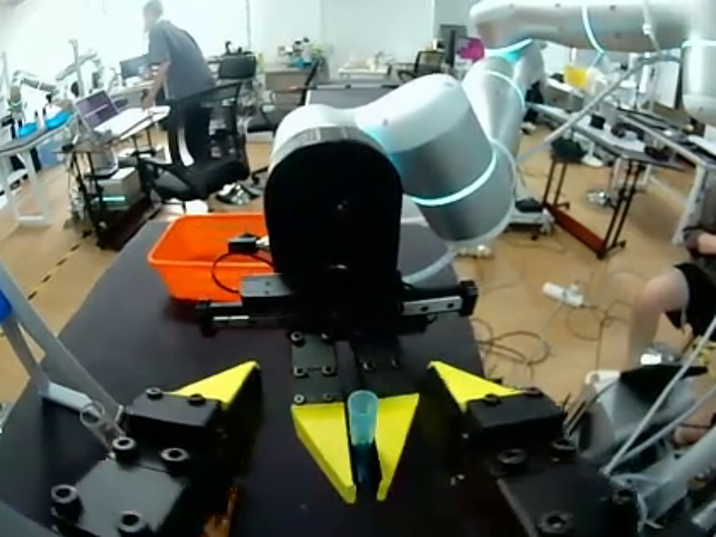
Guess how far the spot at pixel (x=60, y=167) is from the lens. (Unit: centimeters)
332.6 centimeters, roughly.
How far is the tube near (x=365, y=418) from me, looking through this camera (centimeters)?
Somewhere near 11.7 centimeters.
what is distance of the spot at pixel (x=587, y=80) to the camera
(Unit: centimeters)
Maybe 309.8 centimeters.
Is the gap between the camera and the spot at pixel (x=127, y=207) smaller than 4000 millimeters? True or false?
true
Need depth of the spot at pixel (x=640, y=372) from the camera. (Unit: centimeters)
Around 77.2 centimeters.
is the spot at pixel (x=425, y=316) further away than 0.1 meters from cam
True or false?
true
